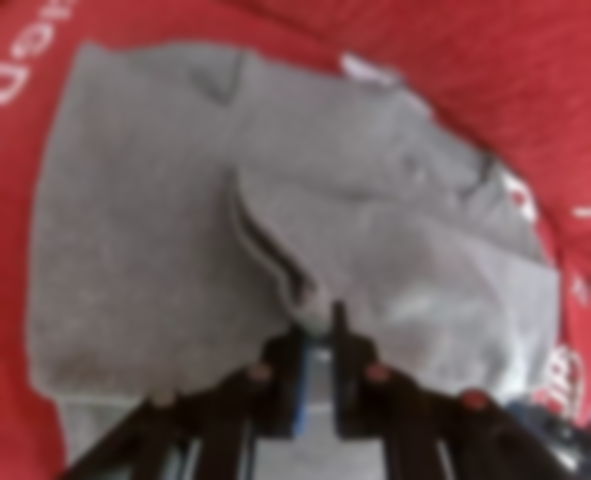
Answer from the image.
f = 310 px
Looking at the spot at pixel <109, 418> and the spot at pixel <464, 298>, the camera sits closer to the spot at pixel <109, 418>.
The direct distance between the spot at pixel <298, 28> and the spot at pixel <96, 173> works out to 16 centimetres.
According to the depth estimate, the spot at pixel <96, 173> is 11 centimetres from the camera.
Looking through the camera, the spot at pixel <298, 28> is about 18 centimetres away.
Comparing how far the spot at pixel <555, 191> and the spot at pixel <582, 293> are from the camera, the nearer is the spot at pixel <555, 191>.
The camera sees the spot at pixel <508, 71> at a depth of 14 centimetres.
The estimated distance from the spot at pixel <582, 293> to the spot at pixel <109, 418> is 73 centimetres.
